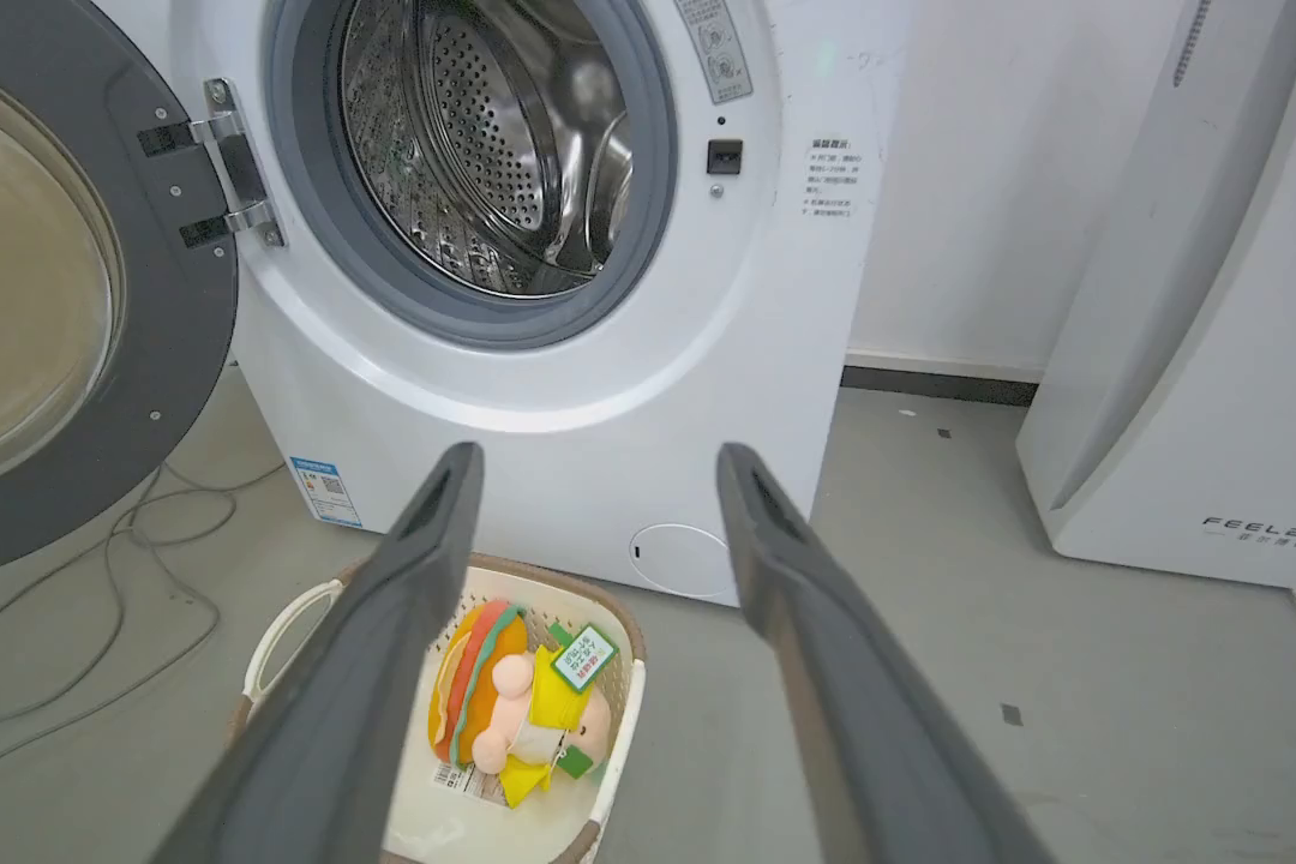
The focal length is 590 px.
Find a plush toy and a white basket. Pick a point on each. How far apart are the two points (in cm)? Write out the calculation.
Plush toy: pixel (514, 724), depth ≈ 49.7 cm
White basket: pixel (455, 826), depth ≈ 50.7 cm
Difference across the image ≈ 11.0 cm
Depth difference = 50.7 - 49.7 = 1.0 cm
Straight-line distance = √(difference across the image² + depth difference²) = √(11.0² + 1.0²) = 11.0 cm
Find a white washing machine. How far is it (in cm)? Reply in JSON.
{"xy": [514, 202], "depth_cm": 85.7}
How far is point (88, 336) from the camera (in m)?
0.446
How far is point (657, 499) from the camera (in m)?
0.576
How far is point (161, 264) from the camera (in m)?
0.473
